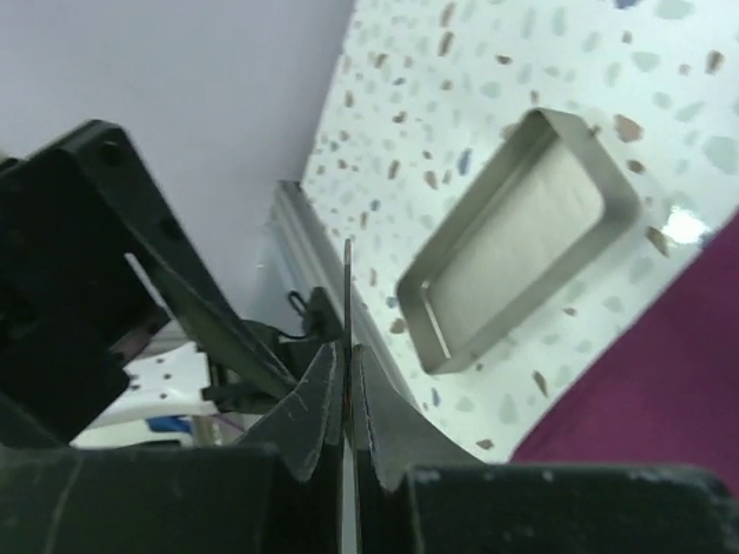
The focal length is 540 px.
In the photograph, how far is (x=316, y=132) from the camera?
72.8cm

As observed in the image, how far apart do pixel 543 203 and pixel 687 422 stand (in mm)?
154

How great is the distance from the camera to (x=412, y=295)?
1.538 feet

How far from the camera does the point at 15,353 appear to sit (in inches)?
7.06

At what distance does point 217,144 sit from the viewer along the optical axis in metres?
0.689

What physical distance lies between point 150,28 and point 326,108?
8.10 inches

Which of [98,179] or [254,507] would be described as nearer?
[254,507]

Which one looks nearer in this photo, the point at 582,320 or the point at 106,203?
the point at 106,203

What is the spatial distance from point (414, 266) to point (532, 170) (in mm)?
127

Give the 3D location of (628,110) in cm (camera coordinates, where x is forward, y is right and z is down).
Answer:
(30.3, 14.3, -9.2)

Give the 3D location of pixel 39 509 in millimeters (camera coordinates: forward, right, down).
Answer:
(30, -19, 14)

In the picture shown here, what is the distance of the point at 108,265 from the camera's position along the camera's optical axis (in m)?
0.204

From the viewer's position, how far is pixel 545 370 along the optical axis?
0.354 meters

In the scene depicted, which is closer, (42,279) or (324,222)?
(42,279)

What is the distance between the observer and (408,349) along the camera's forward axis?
492 mm

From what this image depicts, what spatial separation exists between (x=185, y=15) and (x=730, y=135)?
52.6cm

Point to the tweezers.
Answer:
(348,295)

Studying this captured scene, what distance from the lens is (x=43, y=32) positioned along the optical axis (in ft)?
1.751
